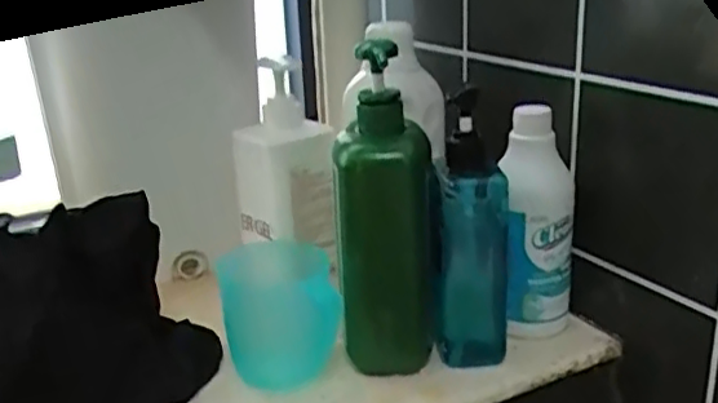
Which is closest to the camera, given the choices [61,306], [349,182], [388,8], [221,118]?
[61,306]

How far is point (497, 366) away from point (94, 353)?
0.992ft

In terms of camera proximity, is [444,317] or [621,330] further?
[621,330]

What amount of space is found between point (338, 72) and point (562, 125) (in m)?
0.257

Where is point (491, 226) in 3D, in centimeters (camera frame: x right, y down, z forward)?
(10.2, 1.9, 58.4)

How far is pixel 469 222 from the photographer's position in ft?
1.881

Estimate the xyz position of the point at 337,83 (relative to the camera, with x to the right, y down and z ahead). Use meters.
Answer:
(-0.022, -0.120, 0.770)

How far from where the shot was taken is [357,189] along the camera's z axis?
54.5 cm

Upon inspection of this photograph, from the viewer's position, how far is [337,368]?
58.5 centimetres

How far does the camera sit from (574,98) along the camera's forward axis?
600mm

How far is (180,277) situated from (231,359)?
20.8 cm

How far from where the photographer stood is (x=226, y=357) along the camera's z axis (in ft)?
1.945

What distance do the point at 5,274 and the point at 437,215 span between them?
11.49 inches

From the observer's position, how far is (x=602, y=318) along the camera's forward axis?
65.0 centimetres

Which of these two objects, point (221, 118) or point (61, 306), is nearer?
point (61, 306)

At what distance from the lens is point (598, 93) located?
59.0 cm

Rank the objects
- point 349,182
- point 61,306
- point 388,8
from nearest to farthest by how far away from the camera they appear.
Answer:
point 61,306 → point 349,182 → point 388,8

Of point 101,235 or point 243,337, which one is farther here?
point 243,337

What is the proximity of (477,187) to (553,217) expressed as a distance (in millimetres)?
70

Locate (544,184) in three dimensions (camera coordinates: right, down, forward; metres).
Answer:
(0.146, -0.014, 0.597)

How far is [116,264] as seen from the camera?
0.528 m

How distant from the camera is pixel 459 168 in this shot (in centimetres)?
56.0

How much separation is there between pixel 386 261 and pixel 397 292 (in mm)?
26
